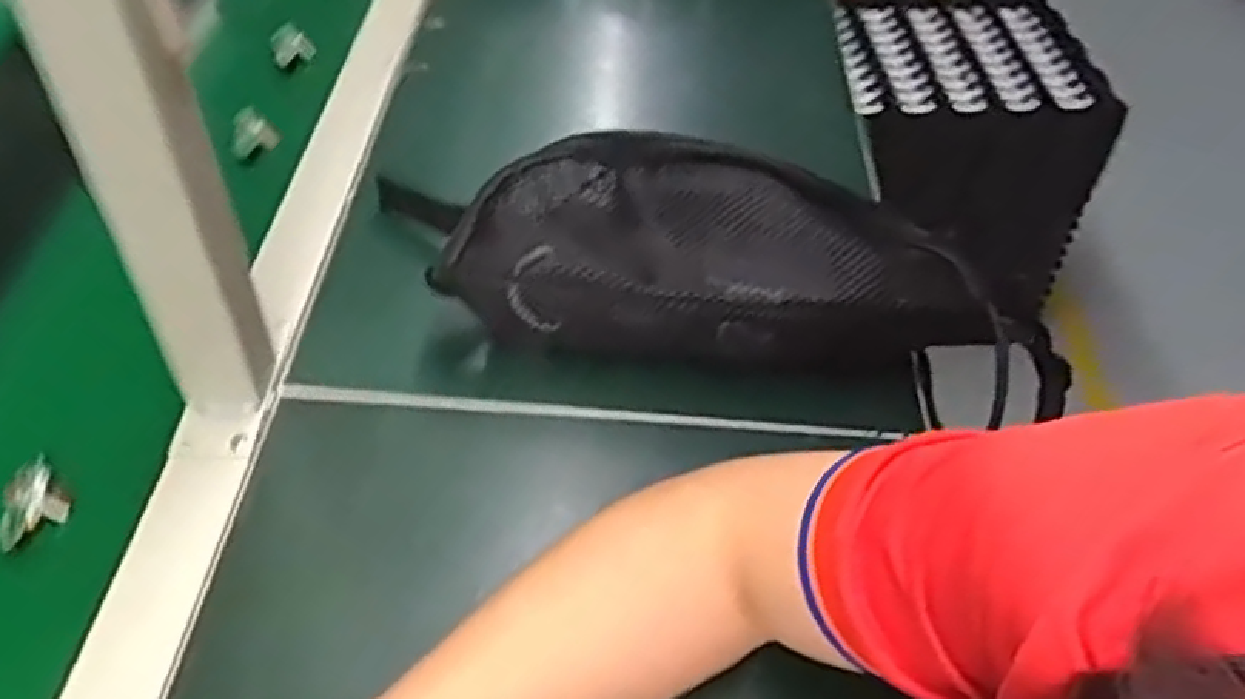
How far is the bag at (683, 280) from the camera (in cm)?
54.6
